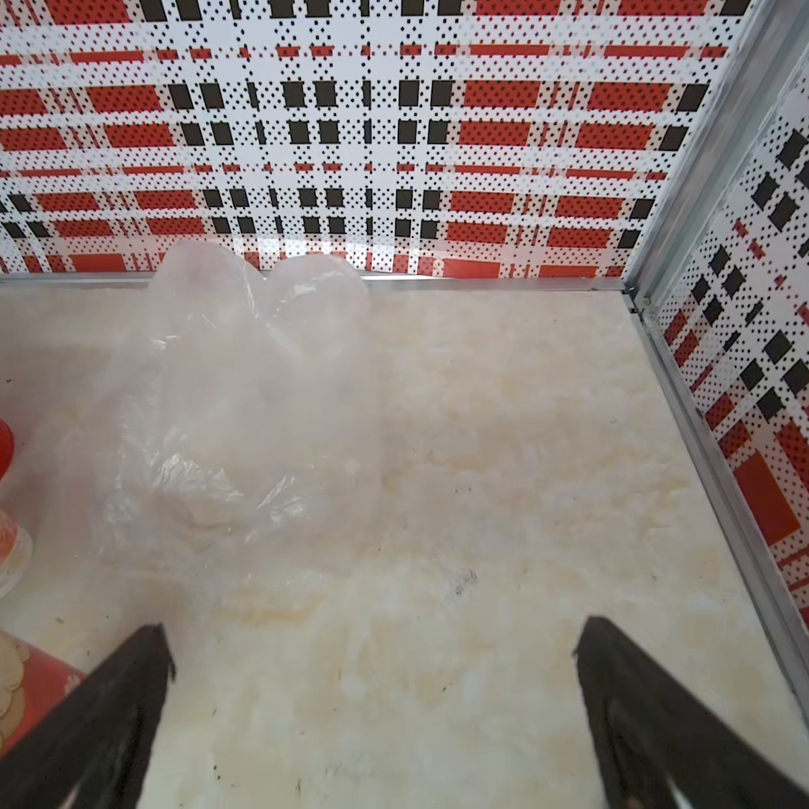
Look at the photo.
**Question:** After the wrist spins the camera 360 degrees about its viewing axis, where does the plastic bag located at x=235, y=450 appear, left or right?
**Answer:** left

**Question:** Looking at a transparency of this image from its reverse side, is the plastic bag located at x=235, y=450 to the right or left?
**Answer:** right

